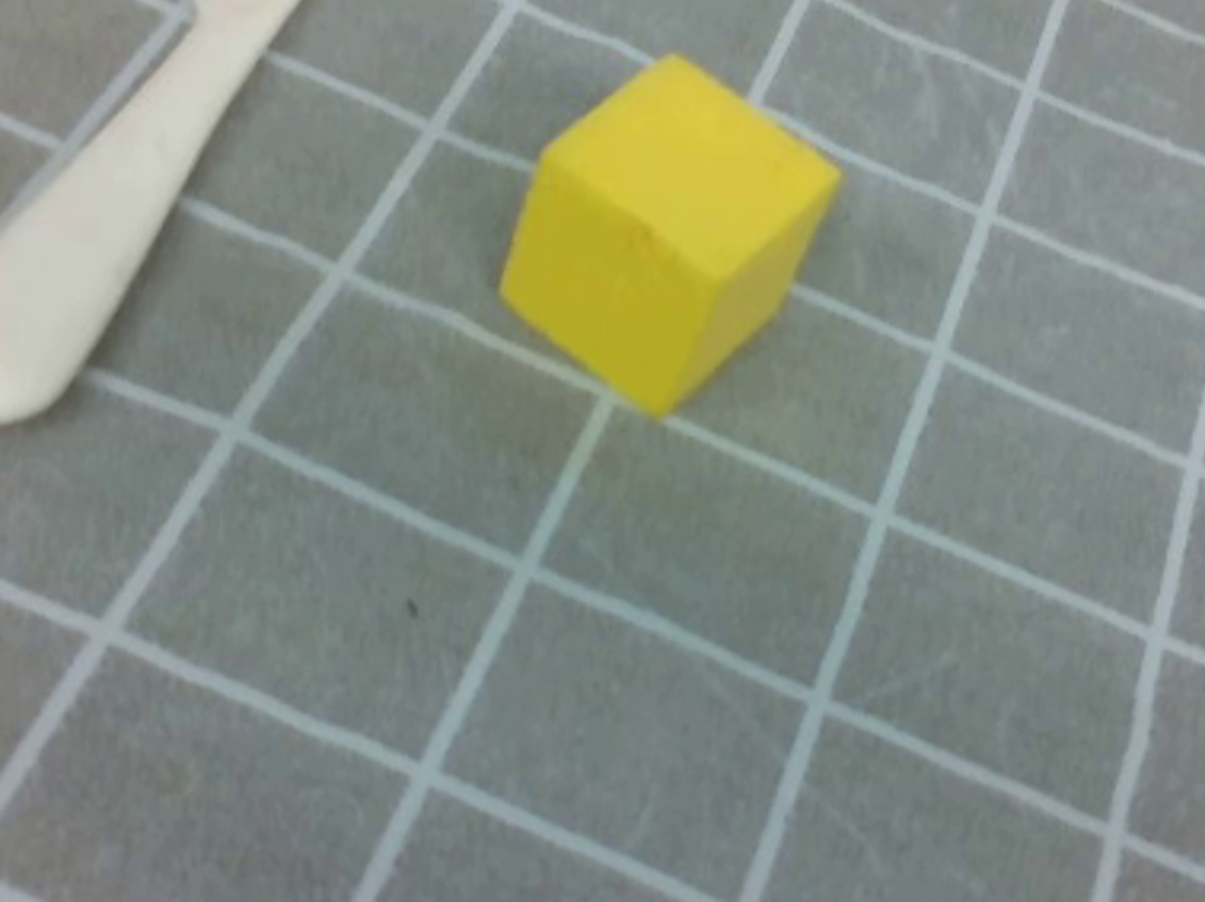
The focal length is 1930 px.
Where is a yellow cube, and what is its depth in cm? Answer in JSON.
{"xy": [671, 211], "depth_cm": 29.1}
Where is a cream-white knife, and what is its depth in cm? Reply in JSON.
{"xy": [7, 339], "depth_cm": 28.0}
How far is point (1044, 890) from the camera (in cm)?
28.2
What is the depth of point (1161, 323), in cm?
35.6
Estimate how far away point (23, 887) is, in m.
0.246
